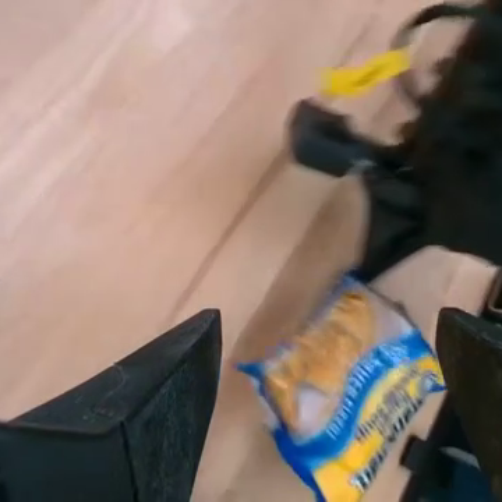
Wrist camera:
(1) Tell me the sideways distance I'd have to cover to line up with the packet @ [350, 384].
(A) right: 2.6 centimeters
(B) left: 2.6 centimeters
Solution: (A) right: 2.6 centimeters
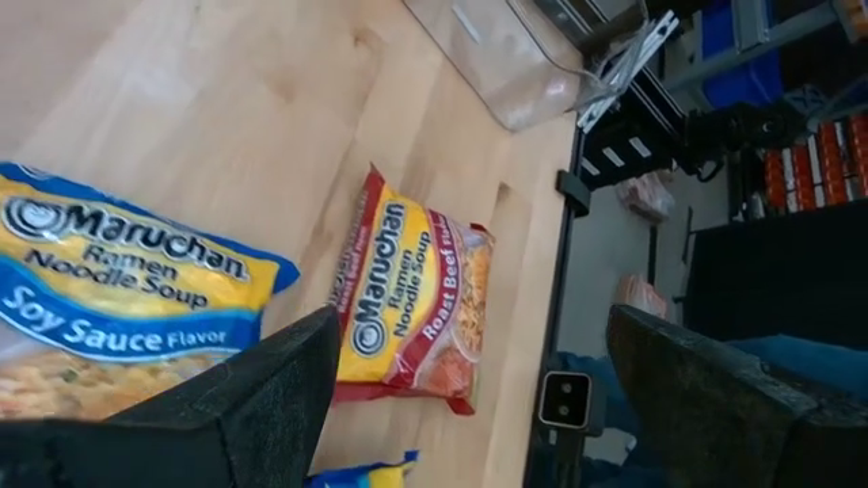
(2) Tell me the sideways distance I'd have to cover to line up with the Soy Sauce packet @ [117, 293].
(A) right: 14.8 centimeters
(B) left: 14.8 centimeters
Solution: (B) left: 14.8 centimeters
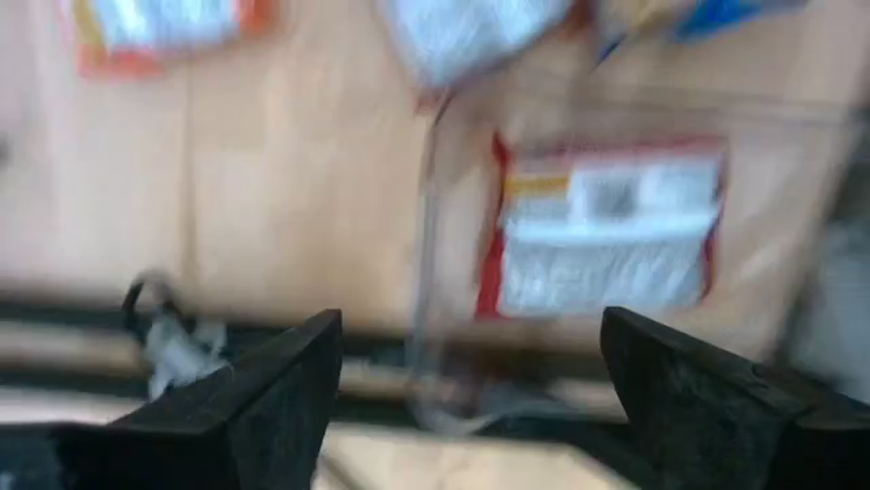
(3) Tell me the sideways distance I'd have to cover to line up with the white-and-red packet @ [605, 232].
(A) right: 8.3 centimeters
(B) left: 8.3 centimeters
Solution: (A) right: 8.3 centimeters
